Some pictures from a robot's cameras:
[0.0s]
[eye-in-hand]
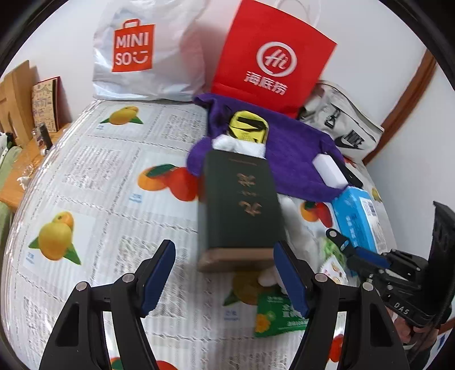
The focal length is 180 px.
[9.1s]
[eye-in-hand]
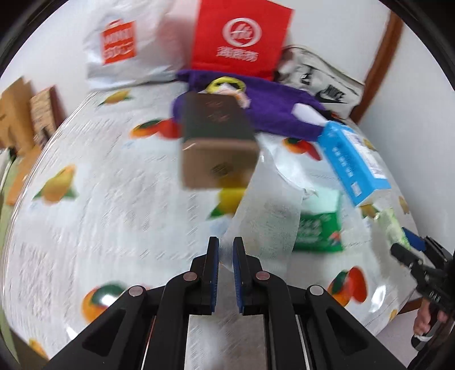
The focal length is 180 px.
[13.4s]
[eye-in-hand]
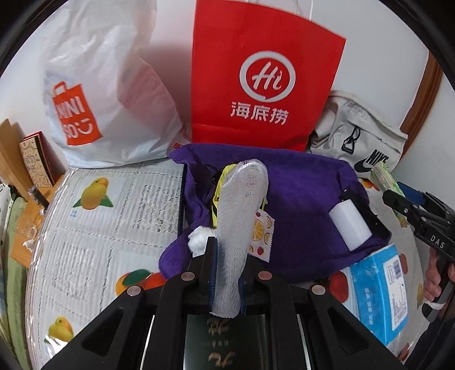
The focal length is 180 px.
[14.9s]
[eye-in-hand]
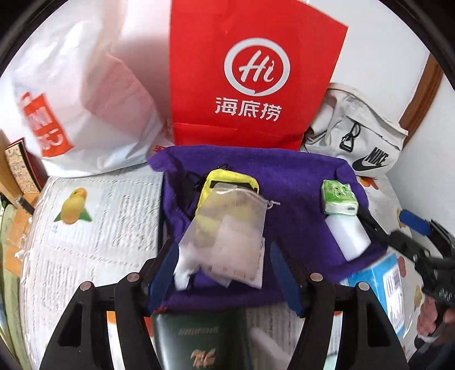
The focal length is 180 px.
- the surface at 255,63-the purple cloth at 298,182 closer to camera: the surface at 255,63
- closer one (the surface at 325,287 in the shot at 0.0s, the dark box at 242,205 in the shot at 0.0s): the surface at 325,287 in the shot at 0.0s
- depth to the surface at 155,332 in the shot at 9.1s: 4 cm
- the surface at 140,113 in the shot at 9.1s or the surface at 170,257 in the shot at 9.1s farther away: the surface at 140,113 in the shot at 9.1s
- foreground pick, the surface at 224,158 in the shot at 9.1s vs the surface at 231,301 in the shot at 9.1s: the surface at 231,301 in the shot at 9.1s
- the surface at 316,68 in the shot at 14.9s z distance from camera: 17 cm
